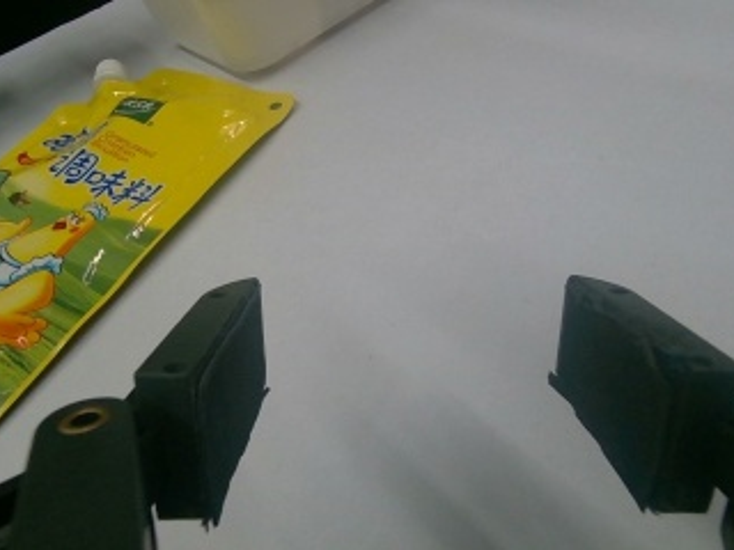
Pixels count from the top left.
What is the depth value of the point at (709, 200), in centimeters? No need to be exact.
About 16 cm.
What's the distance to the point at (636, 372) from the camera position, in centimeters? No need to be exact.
About 7 cm.
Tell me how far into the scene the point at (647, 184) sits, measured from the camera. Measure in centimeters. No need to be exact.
About 17 cm.
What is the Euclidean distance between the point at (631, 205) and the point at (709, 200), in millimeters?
About 23 mm.
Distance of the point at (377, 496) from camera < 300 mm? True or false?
True.
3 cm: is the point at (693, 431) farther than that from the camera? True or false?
True.
